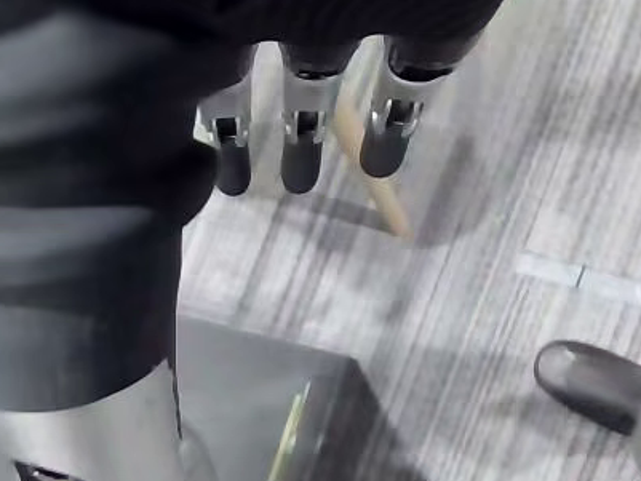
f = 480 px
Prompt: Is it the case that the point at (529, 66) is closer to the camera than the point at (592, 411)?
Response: no

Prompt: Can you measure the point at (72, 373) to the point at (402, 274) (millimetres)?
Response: 563

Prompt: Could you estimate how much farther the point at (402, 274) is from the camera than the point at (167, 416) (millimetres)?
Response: 529

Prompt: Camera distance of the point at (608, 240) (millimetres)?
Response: 554

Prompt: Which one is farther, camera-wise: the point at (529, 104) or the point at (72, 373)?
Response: point at (529, 104)

